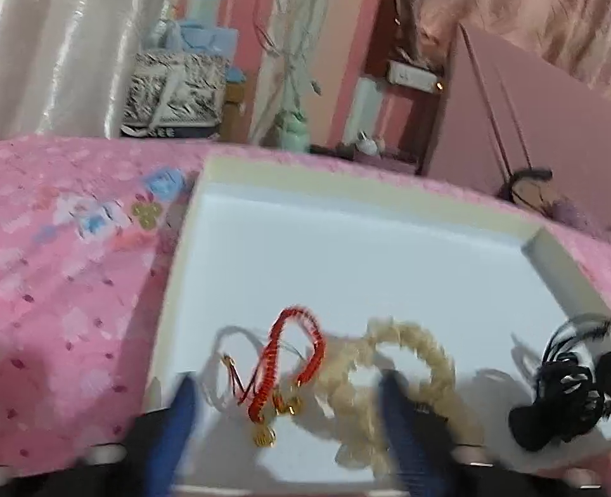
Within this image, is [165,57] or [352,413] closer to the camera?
[352,413]

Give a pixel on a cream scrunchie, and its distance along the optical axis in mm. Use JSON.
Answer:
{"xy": [439, 367], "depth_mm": 172}

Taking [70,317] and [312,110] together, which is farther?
[312,110]

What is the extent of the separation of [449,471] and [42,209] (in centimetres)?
27.7

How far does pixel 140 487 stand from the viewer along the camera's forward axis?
0.209 feet

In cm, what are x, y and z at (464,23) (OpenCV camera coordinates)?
(46.9, -67.2, 94.9)

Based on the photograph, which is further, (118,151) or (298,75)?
(298,75)

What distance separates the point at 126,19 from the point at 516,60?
1.09m

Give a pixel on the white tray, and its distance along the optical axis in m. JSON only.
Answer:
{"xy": [351, 184], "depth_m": 0.311}

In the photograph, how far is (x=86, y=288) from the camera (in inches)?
7.23

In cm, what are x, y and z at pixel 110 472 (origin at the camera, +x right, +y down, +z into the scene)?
(-4.0, 4.5, 6.3)

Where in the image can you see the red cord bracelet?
(287, 360)

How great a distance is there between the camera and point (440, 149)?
3.576 ft

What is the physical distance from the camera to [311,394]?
0.17 meters

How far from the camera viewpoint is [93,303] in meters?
0.18

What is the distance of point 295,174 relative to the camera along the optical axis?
30.2cm

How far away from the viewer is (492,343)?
23.6 cm

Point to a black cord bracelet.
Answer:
[584, 335]

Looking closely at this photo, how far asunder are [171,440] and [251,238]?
19.1cm

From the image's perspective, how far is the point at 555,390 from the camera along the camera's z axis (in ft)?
0.53

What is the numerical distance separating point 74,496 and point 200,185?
0.22 meters
